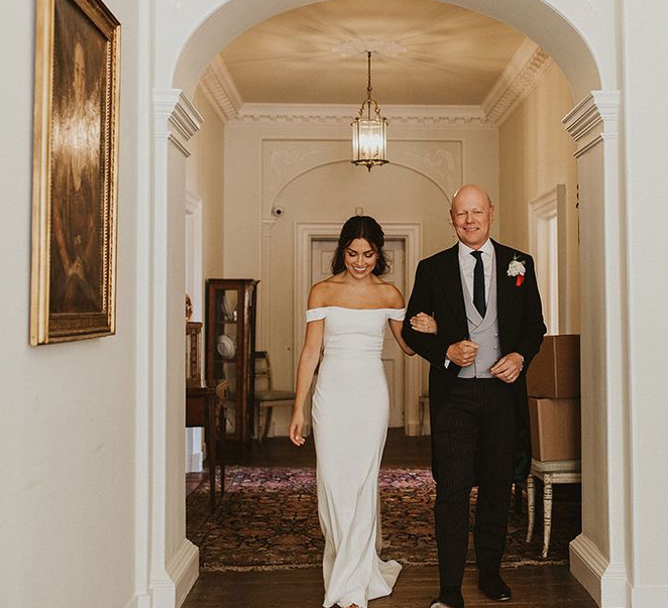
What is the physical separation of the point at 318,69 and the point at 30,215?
551 centimetres

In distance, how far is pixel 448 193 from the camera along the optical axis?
8.93 meters

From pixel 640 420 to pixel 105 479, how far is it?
210 cm

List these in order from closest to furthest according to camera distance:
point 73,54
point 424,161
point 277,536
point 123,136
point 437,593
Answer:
1. point 73,54
2. point 123,136
3. point 437,593
4. point 277,536
5. point 424,161

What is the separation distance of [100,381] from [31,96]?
104cm

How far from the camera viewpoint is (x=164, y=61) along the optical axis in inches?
139

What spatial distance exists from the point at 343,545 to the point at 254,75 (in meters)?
5.04

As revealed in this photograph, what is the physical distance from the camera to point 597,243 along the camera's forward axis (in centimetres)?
374

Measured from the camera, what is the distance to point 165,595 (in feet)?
11.4

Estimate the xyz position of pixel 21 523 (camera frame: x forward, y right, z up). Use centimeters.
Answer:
(217, -79, -55)

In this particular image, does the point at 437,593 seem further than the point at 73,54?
Yes

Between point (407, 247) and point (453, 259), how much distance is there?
534cm

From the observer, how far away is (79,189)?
99.6 inches

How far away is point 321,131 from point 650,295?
5.77m

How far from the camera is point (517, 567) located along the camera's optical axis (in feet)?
13.7

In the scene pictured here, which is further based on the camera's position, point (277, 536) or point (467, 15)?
point (467, 15)

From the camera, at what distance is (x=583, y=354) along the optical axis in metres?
3.94

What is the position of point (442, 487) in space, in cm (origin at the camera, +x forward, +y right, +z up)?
(360, 45, -76)

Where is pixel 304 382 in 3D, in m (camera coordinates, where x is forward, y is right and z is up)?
(3.78, -0.13, -0.34)

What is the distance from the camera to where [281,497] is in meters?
5.86

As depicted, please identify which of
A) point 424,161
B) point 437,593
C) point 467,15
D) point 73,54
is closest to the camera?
point 73,54

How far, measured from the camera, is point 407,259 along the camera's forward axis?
8995mm

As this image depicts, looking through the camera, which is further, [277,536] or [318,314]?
[277,536]
